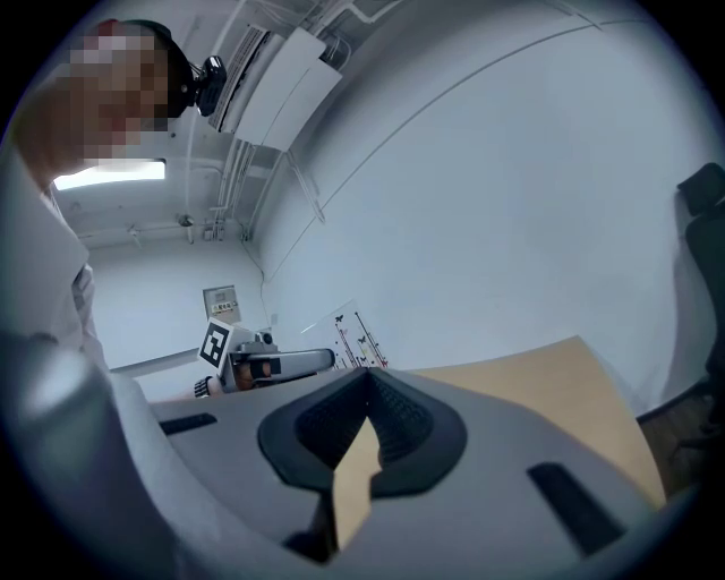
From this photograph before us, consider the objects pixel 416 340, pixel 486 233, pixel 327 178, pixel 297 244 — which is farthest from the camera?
pixel 297 244

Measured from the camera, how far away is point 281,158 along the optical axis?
1.50 meters

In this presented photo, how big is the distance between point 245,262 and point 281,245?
3.349 feet

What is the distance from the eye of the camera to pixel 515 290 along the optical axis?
1.979 feet

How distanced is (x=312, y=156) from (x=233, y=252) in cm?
195.1

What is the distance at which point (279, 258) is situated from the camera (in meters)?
1.98

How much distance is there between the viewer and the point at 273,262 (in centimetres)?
211.7

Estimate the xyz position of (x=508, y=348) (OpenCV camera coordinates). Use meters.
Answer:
(0.665, 0.287, 0.639)

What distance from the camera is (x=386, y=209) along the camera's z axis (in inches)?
37.94

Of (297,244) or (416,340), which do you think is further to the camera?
(297,244)

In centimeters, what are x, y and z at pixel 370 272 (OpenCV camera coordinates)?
(3.3, -9.5, 110.6)

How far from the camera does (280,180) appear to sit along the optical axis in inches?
69.36

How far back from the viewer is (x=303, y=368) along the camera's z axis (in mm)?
187

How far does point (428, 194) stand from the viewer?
793mm

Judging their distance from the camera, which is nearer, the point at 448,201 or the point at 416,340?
the point at 448,201

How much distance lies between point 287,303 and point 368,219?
4.899ft

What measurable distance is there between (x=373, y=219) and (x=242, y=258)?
2397 mm

